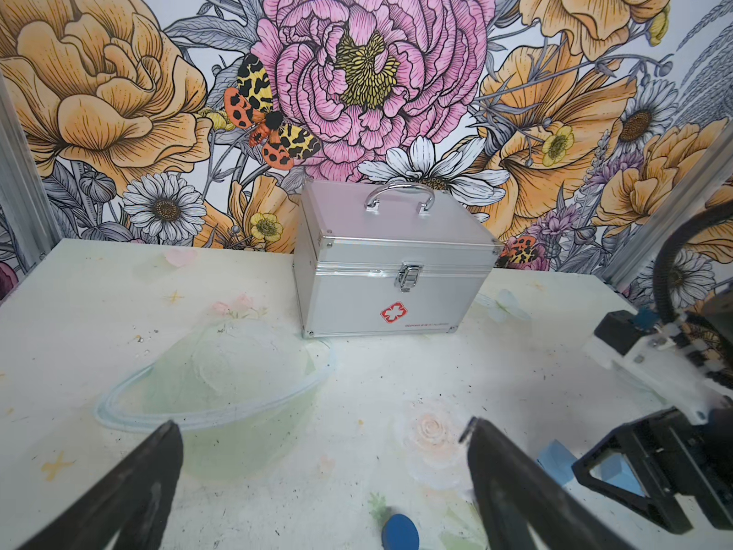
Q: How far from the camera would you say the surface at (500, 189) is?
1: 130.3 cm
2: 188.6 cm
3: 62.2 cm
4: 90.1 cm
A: 3
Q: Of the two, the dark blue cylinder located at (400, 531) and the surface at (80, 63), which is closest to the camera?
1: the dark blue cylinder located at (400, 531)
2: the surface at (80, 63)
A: 1
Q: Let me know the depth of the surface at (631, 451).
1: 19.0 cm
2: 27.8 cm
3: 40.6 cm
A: 2
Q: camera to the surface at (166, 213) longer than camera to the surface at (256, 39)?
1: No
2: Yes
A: 2
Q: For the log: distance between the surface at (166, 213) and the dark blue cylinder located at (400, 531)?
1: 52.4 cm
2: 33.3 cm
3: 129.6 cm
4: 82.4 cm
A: 1
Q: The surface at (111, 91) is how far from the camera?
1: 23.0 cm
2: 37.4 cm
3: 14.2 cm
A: 2
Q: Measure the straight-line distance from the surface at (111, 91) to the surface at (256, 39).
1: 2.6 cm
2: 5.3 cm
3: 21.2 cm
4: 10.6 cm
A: 3
